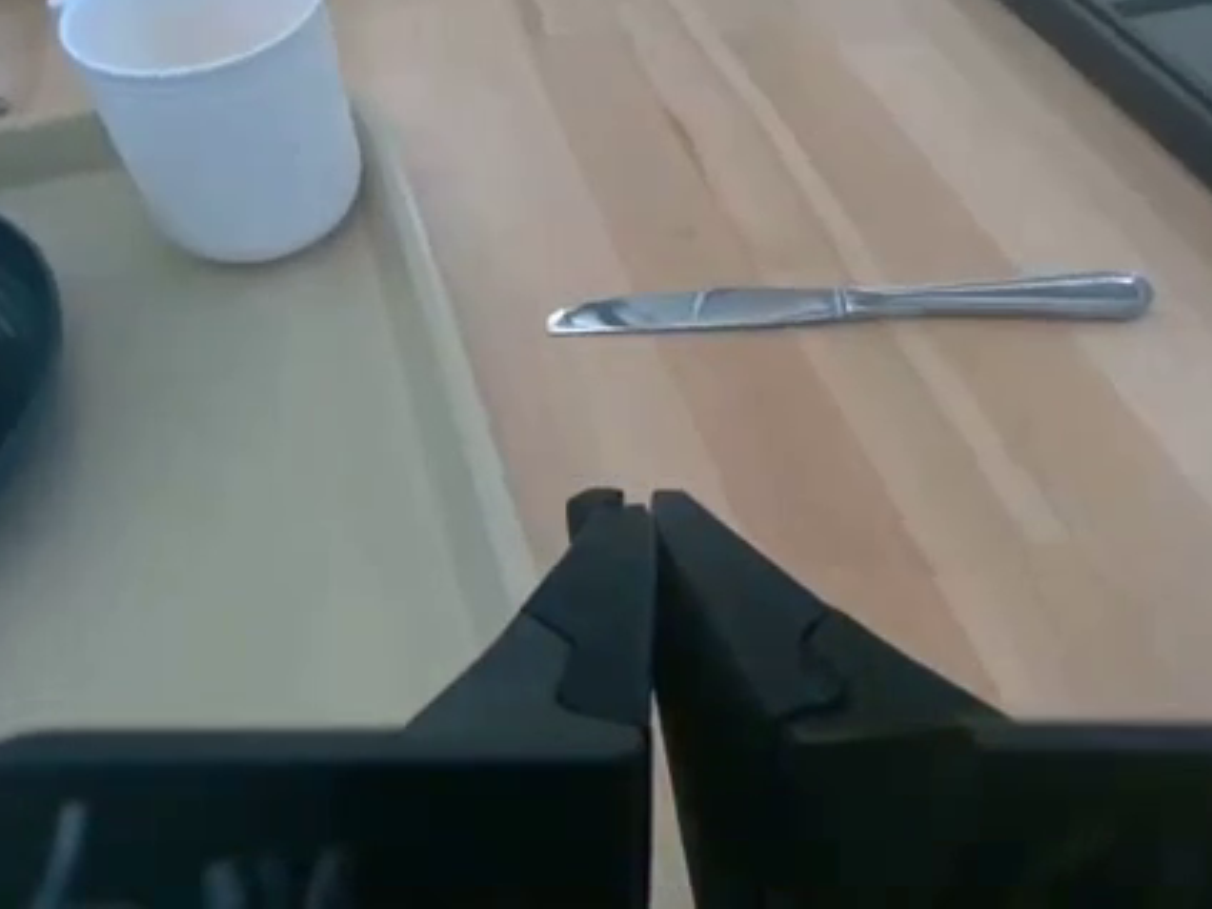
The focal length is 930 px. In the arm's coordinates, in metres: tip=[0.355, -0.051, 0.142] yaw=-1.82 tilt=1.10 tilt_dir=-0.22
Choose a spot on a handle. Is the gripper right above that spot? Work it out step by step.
Handle: at (1070, 295)
Where the gripper would land: (631, 892)
Offset right in the image ≈ 0.168 m
Offset up in the image ≈ 0.194 m
Image right, in the arm's axes = (cos(yaw), sin(yaw)) = (cos(-1.82), sin(-1.82)) = (-0.247, -0.969)
Image up, in the arm's axes = (-sin(yaw), cos(yaw)) = (0.969, -0.247)
Move = offset right × image right + offset up × image up = 0.168 × (-0.247, -0.969) + 0.194 × (0.969, -0.247) = (0.146, -0.211) m
New position = tip + move = (0.355, -0.051) + (0.146, -0.211) = (0.501, -0.262) m
Length of the move = √(0.146² + (-0.211)²) = 0.257 m
Lined up (within 0.02 m)? 0.257 ≥ 0.02, so no
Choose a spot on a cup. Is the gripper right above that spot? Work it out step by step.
Cup: at (195, 27)
Where the gripper would land: (631, 892)
Offset right in the image ≈ -0.149 m
Offset up in the image ≈ 0.265 m
Image right, in the arm's axes = (cos(yaw), sin(yaw)) = (cos(-1.82), sin(-1.82)) = (-0.247, -0.969)
Image up, in the arm's axes = (-sin(yaw), cos(yaw)) = (0.969, -0.247)
Move = offset right × image right + offset up × image up = -0.149 × (-0.247, -0.969) + 0.265 × (0.969, -0.247) = (0.294, 0.079) m
New position = tip + move = (0.355, -0.051) + (0.294, 0.079) = (0.649, 0.028) m
Length of the move = √(0.294² + 0.079²) = 0.304 m
Lined up (within 0.02 m)? 0.304 ≥ 0.02, so no
